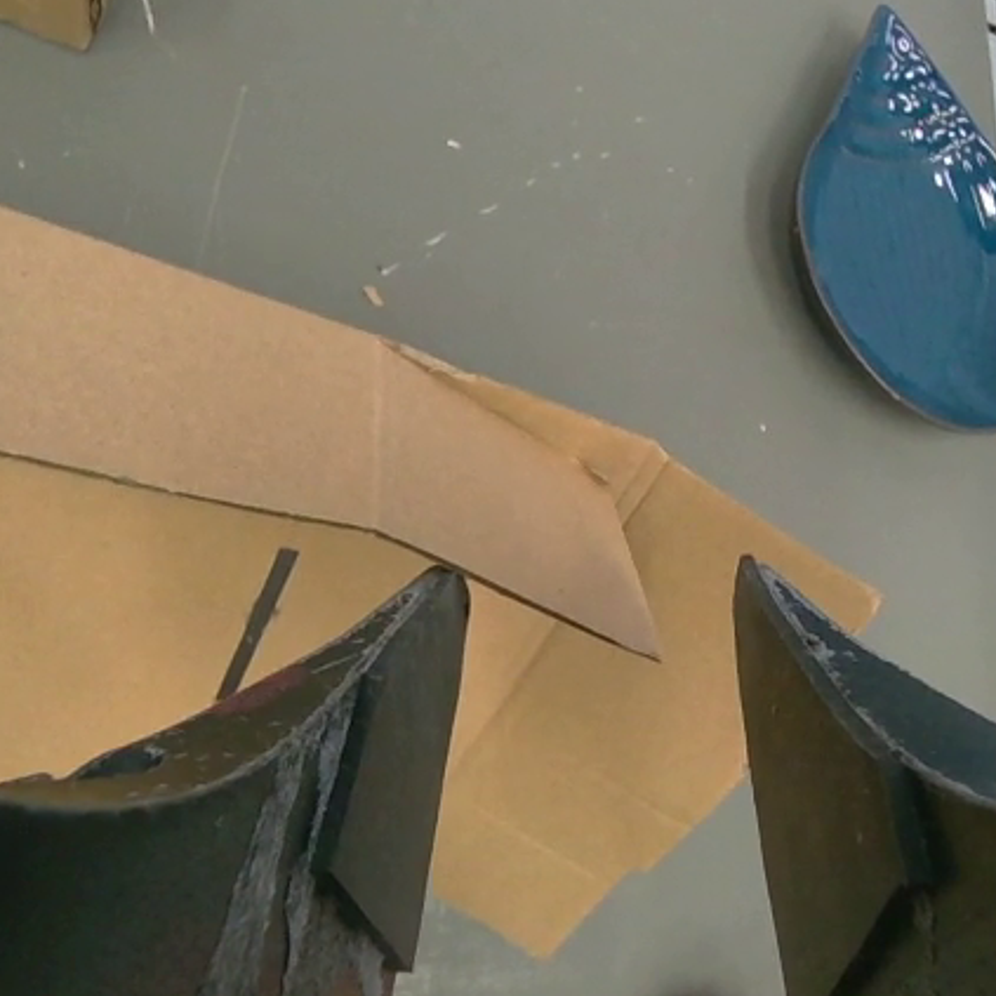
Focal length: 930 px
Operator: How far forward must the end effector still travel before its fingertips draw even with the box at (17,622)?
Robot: It's 1.9 inches.
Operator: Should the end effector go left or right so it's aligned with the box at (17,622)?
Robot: Should be left.
